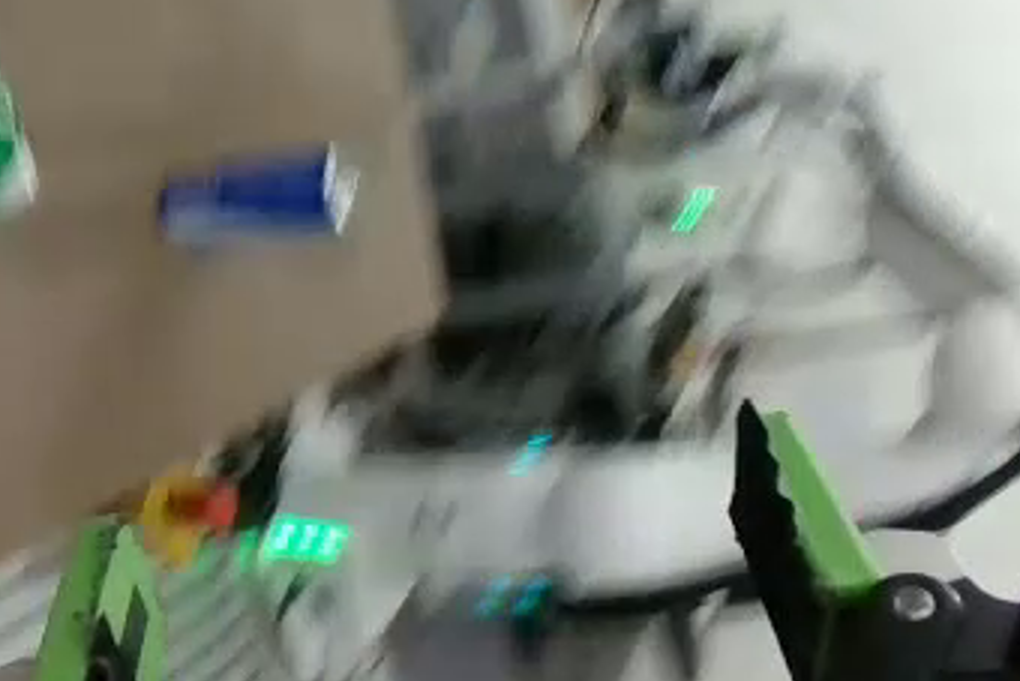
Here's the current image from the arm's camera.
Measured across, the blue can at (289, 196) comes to 5.2 cm.
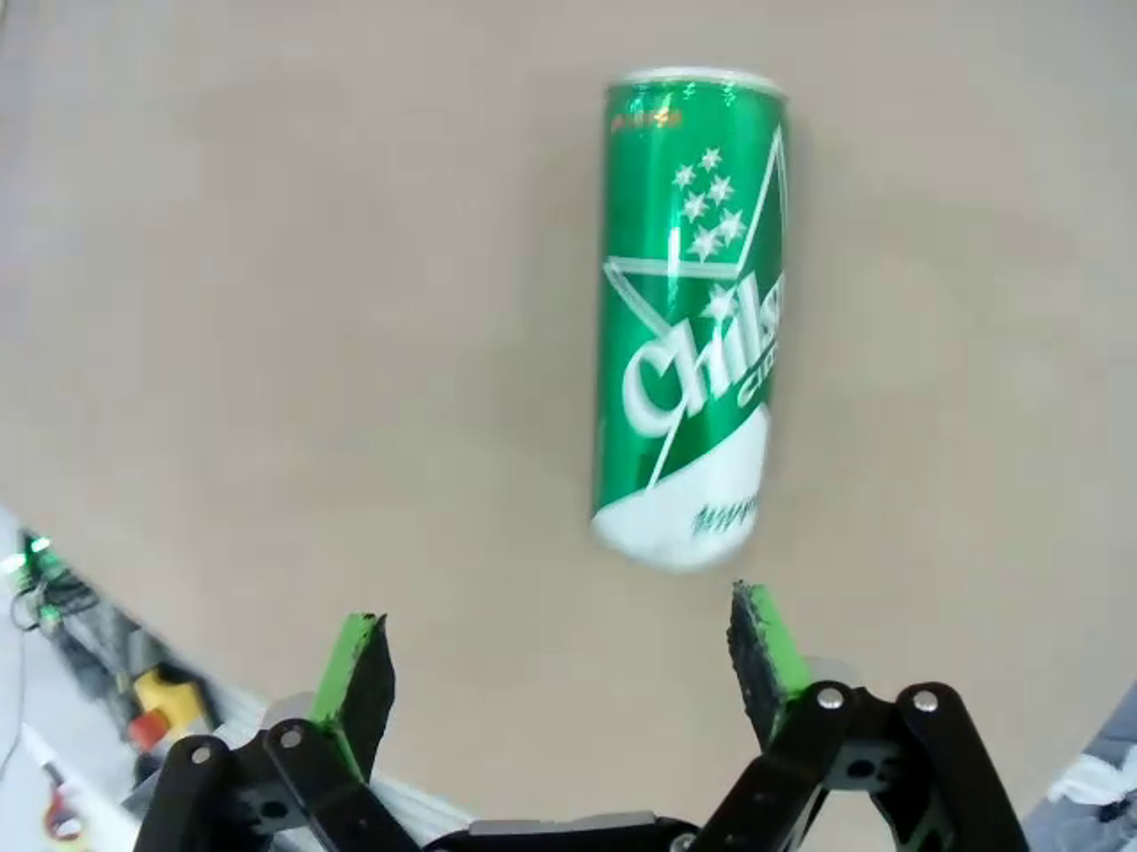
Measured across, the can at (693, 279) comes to 4.8 cm.
